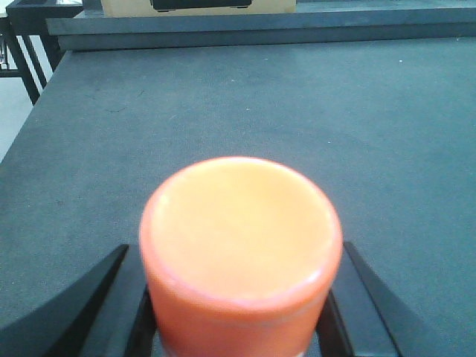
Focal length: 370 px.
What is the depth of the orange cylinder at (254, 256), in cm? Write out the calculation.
Real size: about 4.4 cm
Edge pixels: (142, 256), (340, 256)
Size in the image = 340 - 142 = 198 px
Depth = focal length * real size / size in the image = 370 * 4.4 / 198 = 8.2 cm
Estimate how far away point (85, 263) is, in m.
0.446
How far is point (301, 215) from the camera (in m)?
0.090
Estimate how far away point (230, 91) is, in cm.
76.3
